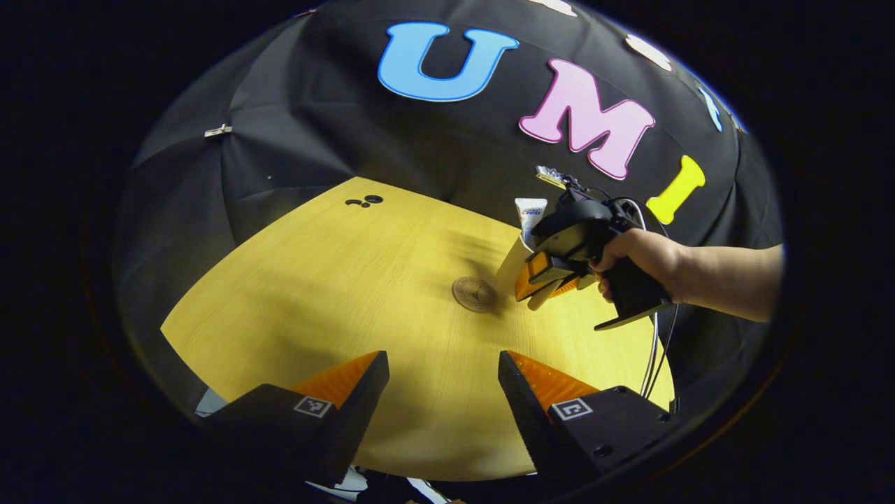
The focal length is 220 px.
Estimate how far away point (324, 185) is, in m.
0.625
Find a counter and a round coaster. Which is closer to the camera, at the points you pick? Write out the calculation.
Counter: pixel (336, 279), depth ≈ 32.0 cm
Round coaster: pixel (474, 293), depth ≈ 39.3 cm
Depths: 32.0 < 39.3
Closer to the camera: counter
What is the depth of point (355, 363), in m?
0.121
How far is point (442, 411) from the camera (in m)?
0.207
